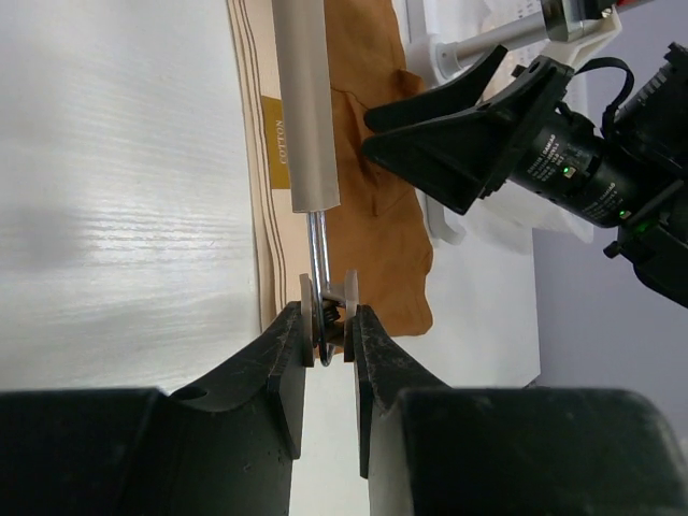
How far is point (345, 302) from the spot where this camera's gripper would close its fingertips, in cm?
1.8

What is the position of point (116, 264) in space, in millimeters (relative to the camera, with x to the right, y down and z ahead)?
(-104, 0, 188)

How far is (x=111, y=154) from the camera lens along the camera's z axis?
0.19 m

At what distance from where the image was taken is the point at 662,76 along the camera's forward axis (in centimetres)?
25.3

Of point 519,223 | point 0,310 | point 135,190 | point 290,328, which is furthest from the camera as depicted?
point 519,223

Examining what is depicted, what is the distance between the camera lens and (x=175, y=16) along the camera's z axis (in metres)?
0.22

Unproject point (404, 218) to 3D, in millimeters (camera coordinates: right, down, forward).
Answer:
(52, -41, 384)

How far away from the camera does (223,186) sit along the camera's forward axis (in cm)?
23.6

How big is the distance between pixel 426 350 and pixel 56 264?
330 millimetres

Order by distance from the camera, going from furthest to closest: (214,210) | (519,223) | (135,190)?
(519,223), (214,210), (135,190)

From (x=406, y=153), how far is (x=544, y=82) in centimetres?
8.7

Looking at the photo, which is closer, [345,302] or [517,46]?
[345,302]

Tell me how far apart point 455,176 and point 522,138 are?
4.6cm

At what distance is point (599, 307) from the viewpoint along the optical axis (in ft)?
2.45

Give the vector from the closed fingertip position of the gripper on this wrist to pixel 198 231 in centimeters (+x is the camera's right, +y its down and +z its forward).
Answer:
(-7.3, -3.3, 7.3)

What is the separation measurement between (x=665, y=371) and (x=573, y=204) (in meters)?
0.57

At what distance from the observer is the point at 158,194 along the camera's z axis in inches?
8.09

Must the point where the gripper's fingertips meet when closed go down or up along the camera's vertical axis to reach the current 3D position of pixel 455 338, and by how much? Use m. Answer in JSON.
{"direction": "down", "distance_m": 0.068}

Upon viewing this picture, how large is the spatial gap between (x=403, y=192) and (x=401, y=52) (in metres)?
0.14

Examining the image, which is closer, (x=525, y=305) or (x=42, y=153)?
(x=42, y=153)

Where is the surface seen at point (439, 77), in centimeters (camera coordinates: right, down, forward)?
(9.2, -18.6, 41.7)

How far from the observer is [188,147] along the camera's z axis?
0.22 metres

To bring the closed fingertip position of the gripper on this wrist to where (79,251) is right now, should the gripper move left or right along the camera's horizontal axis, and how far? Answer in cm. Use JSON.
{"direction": "left", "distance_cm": 10.7}

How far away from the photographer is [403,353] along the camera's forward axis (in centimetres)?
9.4

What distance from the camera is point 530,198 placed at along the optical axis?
52.7 centimetres
